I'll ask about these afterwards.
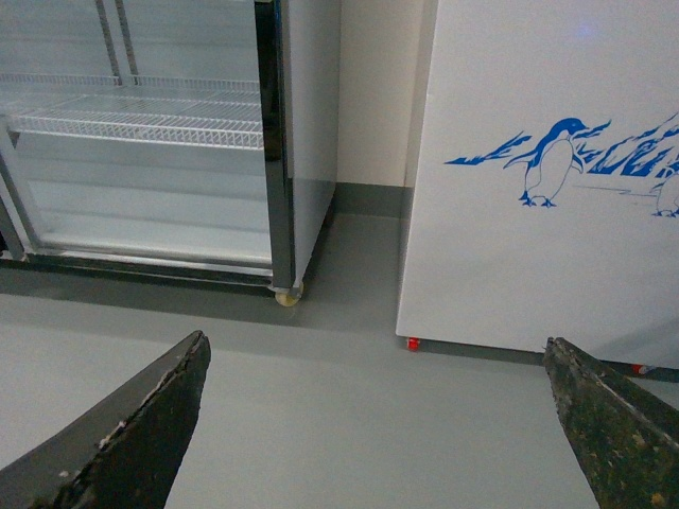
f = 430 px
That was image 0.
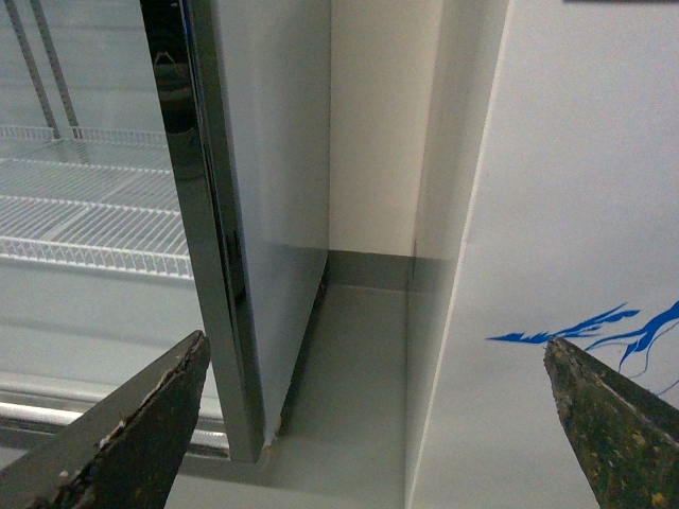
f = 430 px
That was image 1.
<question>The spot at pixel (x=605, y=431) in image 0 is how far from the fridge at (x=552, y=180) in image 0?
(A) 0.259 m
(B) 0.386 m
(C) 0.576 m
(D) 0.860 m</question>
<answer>C</answer>
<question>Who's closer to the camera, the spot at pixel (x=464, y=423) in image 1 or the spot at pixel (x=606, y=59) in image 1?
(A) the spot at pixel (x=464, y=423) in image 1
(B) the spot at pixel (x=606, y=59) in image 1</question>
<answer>B</answer>
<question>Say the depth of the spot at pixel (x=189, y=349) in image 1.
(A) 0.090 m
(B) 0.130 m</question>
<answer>A</answer>
